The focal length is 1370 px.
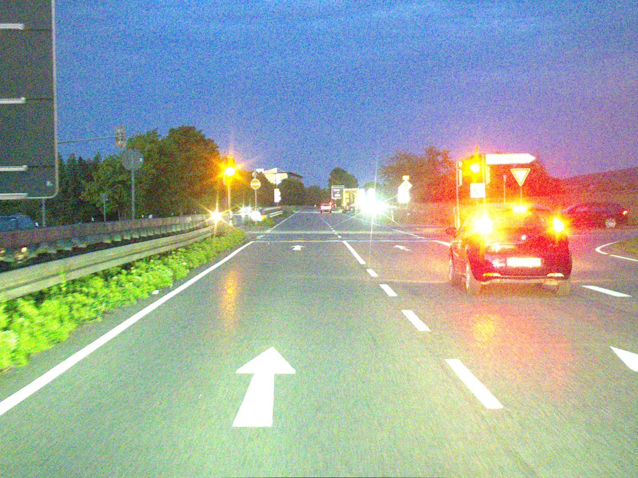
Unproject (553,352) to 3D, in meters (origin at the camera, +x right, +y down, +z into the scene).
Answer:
(2.36, 1.14, 13.76)

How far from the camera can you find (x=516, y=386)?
11.2 meters

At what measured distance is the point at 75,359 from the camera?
12861 millimetres

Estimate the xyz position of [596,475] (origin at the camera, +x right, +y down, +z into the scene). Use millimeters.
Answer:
(1562, 1320, 7682)

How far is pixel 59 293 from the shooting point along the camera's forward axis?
1801 cm

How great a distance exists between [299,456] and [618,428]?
235cm

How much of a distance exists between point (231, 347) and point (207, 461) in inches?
239

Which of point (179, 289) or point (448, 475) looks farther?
point (179, 289)

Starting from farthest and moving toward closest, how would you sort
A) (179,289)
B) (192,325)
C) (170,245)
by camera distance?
(170,245) → (179,289) → (192,325)

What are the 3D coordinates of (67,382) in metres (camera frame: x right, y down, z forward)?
(-2.08, 1.19, 11.34)

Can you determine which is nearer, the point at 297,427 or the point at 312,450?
the point at 312,450

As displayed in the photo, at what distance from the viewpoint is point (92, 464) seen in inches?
311

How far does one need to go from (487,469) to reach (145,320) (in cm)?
979

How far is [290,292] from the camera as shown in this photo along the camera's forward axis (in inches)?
876

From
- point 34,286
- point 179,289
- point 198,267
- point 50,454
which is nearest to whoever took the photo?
point 50,454

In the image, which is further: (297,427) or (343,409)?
(343,409)

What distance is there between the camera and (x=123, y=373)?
1205 cm

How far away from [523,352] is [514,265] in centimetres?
728

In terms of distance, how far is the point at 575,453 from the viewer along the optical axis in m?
8.21

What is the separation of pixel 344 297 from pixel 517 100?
46299 mm

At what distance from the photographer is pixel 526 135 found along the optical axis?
66.4m

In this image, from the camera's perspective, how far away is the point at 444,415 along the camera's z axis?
31.8 feet

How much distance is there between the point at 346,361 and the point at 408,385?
1760 mm
